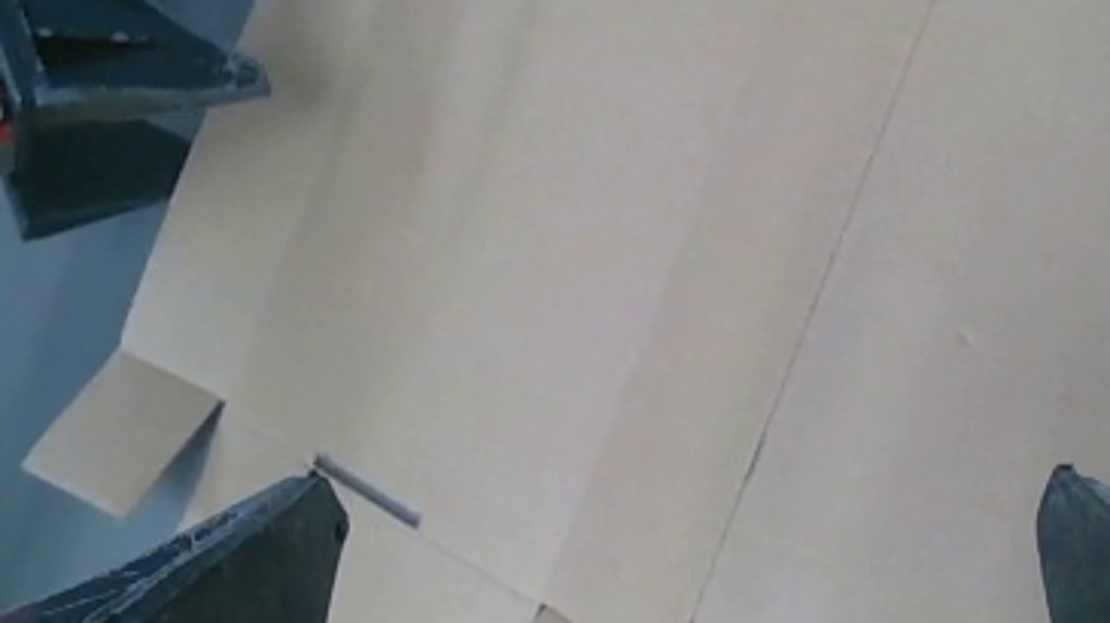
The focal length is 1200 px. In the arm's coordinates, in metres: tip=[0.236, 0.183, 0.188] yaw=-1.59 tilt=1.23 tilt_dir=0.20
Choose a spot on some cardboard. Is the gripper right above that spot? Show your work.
Cardboard: pixel (761, 162)
Spot straight below the gripper: (1057, 596)
Gap right in the picture ≈ -0.079 m
Gap up in the picture ≈ 0.132 m
Picture right, in the arm's axes = (cos(yaw), sin(yaw)) = (cos(-1.59), sin(-1.59)) = (-0.019, -1.000)
Picture up, in the arm's axes = (-sin(yaw), cos(yaw)) = (1.000, -0.019)
Move = gap right * picture right + gap up * picture up = -0.079 * (-0.019, -1.000) + 0.132 * (1.000, -0.019) = (0.134, 0.076) m
Target = tip + move = (0.236, 0.183) + (0.134, 0.076) = (0.370, 0.259) m
Distance to move = sqrt(0.134^2 + 0.076^2) = 0.154 m
Lined up (within 0.02 m)? 0.154 >= 0.02, so no
